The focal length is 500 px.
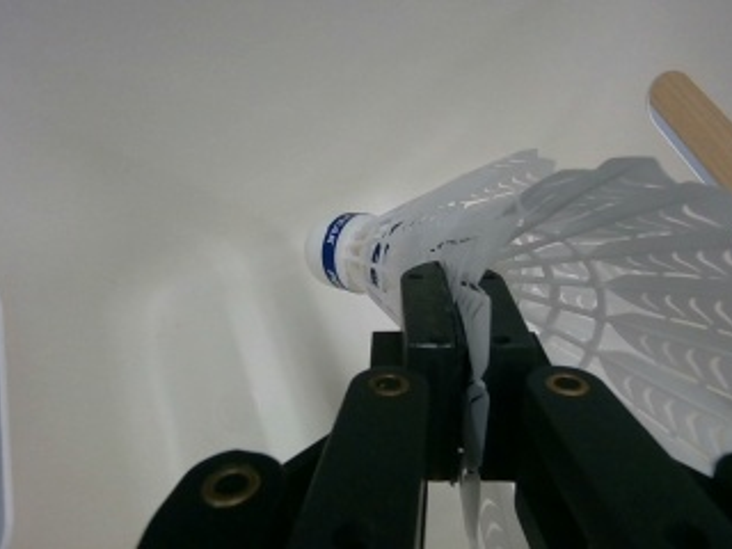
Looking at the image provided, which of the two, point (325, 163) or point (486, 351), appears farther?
point (325, 163)

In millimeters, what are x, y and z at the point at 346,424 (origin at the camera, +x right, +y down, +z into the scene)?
(-2, 19, 62)

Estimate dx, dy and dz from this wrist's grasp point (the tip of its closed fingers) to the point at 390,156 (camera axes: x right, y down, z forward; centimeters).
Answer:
(-0.5, -6.6, 13.9)

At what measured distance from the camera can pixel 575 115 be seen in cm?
23.9

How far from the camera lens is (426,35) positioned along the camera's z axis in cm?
19.8

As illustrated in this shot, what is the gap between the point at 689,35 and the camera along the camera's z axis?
0.175 m

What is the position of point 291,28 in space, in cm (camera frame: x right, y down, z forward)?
(-2.6, -8.7, 17.7)

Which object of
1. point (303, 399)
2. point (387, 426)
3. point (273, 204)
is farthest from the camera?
point (273, 204)

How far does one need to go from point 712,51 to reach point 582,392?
0.561 ft

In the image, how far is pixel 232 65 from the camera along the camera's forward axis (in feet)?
0.592

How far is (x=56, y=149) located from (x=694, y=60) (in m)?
0.231

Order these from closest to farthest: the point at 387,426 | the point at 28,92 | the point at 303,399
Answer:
the point at 387,426, the point at 28,92, the point at 303,399

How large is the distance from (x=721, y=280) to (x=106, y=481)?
0.200 meters

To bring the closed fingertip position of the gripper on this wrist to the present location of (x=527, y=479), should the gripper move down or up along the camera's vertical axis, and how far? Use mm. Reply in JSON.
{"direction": "down", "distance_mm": 22}

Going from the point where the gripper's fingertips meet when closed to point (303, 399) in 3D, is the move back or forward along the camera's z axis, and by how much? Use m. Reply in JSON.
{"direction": "forward", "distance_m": 0.116}

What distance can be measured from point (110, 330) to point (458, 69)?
0.626ft

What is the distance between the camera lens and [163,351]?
0.236 m

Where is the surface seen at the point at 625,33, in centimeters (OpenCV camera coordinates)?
(10.8, -10.1, 19.8)

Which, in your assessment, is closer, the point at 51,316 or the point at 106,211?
the point at 51,316

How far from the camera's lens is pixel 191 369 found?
232 millimetres

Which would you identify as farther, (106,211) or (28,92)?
(106,211)

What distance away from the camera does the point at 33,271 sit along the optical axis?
0.587ft

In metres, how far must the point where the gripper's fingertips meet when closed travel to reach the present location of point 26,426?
0.130

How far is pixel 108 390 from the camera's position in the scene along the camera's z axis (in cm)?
20.7

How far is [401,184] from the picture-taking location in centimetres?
26.9

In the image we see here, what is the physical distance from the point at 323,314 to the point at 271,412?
0.171 ft

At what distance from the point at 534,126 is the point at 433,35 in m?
0.086
